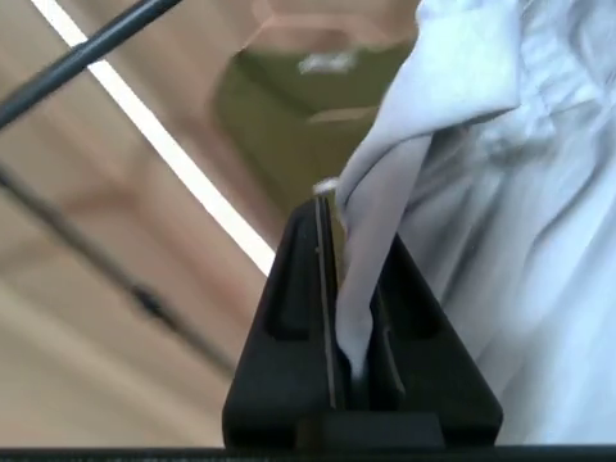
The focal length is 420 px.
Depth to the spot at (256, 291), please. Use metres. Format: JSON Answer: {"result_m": 0.908}
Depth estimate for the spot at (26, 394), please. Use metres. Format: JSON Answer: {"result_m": 0.845}
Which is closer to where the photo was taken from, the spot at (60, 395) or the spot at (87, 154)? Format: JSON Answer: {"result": "spot at (87, 154)"}
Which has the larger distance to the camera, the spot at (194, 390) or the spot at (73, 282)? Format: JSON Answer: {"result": "spot at (194, 390)"}
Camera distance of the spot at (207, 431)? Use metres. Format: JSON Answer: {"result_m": 1.131}
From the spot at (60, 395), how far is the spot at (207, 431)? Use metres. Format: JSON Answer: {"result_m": 0.408}
